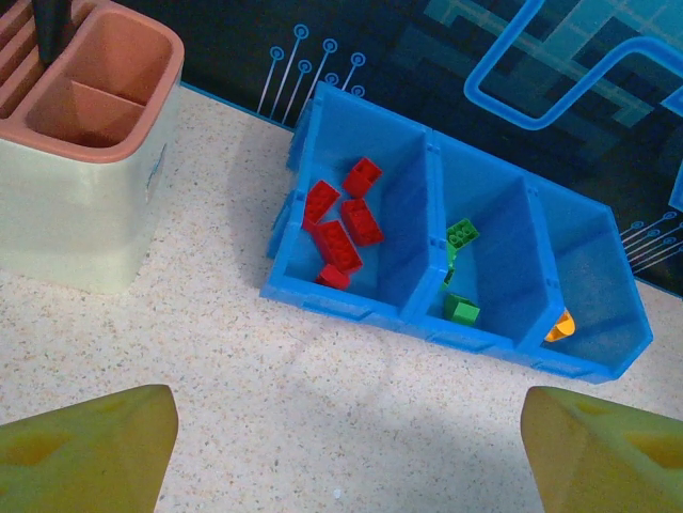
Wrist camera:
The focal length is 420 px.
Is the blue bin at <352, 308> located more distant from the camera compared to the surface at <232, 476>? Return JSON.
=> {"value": true}
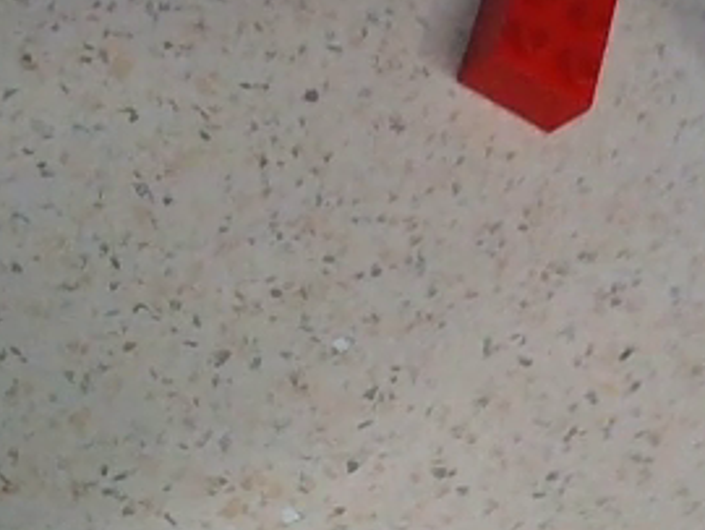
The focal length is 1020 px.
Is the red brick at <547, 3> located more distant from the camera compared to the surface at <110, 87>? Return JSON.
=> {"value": true}
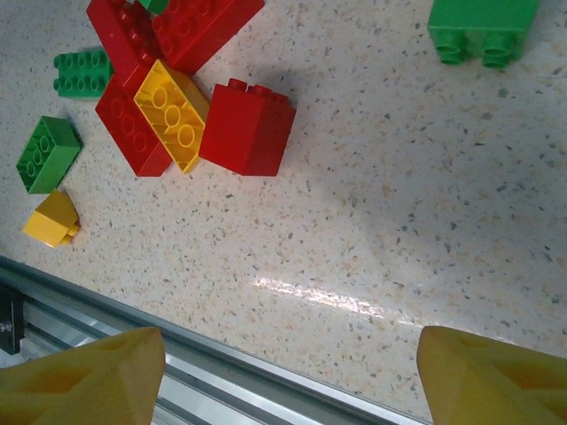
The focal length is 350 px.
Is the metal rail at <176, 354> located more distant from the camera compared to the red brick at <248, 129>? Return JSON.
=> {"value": true}
